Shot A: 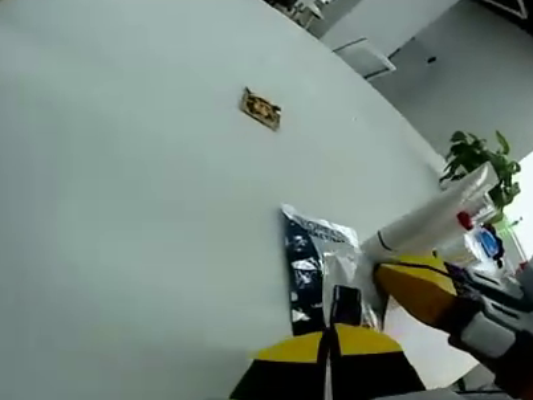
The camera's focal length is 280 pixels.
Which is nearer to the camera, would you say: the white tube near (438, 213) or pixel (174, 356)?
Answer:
pixel (174, 356)
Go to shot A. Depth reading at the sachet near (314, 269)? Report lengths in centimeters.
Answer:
25.7
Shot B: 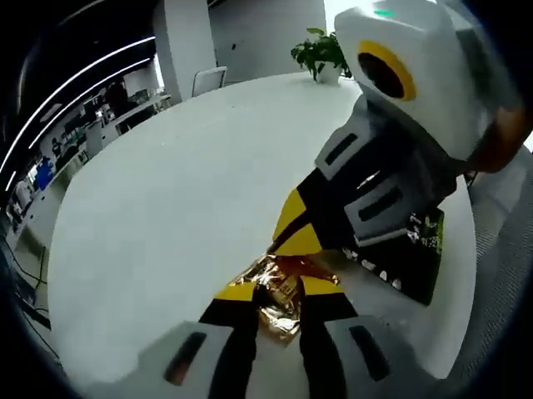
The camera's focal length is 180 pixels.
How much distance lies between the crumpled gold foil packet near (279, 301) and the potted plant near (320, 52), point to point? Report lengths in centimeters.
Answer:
95.9
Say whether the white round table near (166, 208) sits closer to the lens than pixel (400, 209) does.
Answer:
no
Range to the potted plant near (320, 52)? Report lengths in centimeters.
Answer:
60.3
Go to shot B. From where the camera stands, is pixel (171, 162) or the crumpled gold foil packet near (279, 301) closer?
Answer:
crumpled gold foil packet near (279, 301)
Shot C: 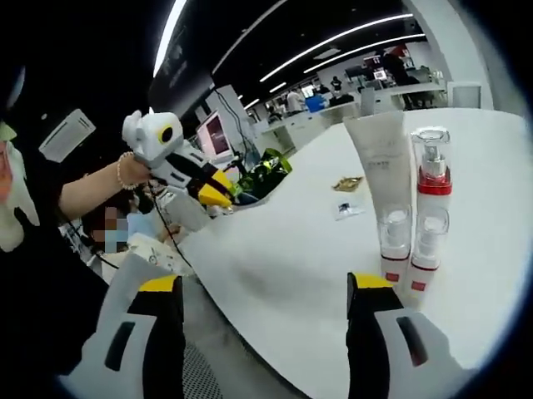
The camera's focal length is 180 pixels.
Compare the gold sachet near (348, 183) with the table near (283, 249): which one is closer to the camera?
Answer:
table
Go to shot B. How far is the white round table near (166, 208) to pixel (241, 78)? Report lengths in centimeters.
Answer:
340.8
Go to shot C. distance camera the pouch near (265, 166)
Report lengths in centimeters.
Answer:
24.1
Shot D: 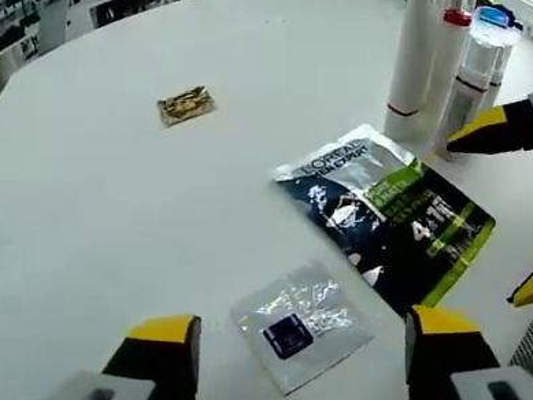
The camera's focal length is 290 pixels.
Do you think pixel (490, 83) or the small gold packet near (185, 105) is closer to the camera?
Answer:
pixel (490, 83)
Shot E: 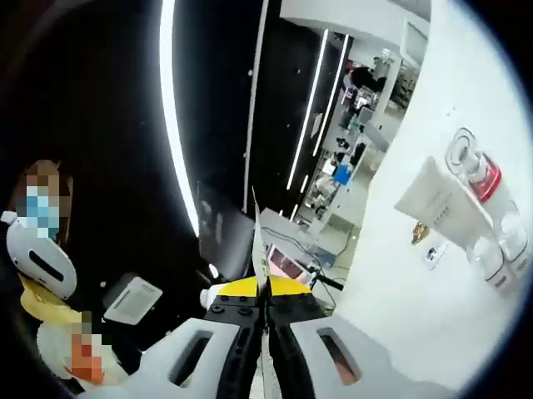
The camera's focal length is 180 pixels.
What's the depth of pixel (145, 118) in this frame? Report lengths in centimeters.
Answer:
148.8
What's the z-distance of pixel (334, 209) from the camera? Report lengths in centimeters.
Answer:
297.9
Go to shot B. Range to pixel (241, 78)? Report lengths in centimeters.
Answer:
269.8
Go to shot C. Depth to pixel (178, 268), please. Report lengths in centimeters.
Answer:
71.0
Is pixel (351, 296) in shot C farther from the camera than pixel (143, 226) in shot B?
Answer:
no
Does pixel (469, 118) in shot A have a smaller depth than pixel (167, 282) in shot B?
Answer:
no
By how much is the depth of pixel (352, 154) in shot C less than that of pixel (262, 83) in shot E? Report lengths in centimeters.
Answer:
210.6
